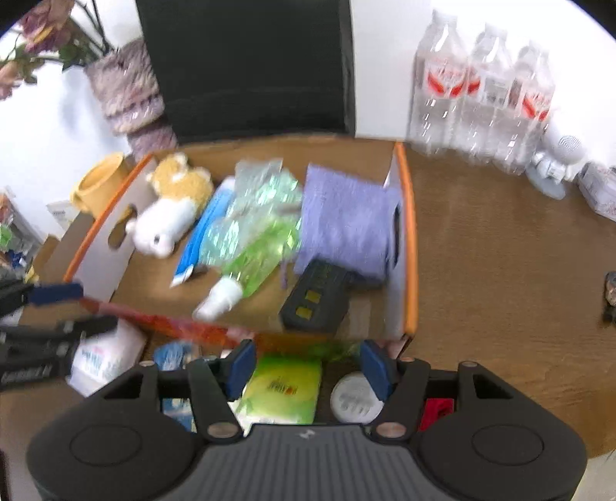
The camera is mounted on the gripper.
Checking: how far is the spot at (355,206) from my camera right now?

29.4 cm

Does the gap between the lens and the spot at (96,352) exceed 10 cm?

yep

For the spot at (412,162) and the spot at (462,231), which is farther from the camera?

the spot at (412,162)

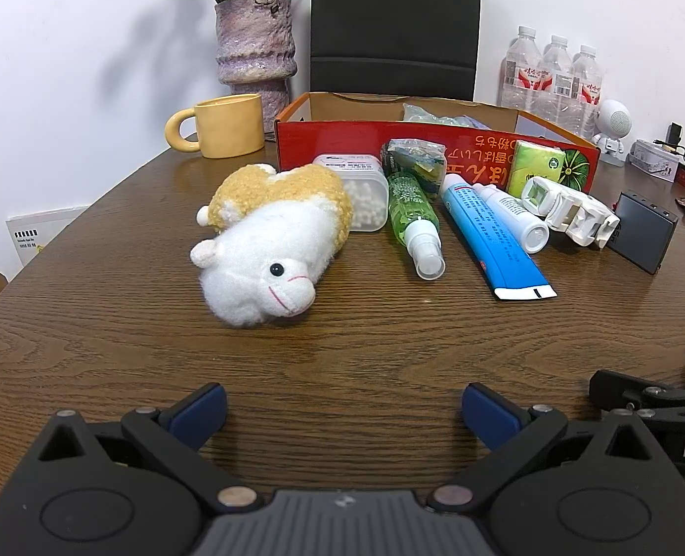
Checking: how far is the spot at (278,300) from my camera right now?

17.1 cm

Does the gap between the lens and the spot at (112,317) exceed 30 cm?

nope

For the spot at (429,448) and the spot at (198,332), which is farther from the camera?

the spot at (198,332)

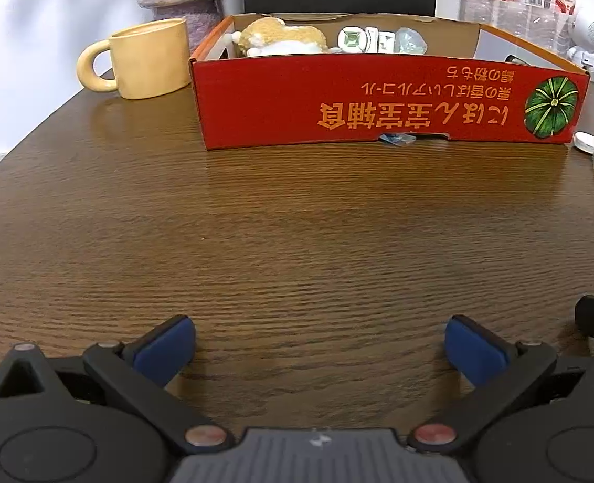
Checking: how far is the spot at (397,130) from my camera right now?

28.0 cm

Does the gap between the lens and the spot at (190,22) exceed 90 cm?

nope

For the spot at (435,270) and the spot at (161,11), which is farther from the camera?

the spot at (161,11)

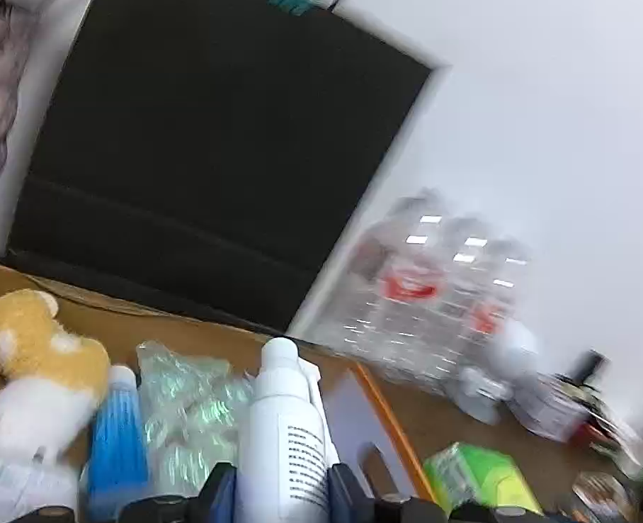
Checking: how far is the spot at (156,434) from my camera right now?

31.5 cm

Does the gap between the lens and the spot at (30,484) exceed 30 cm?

nope

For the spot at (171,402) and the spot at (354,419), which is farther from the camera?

the spot at (354,419)

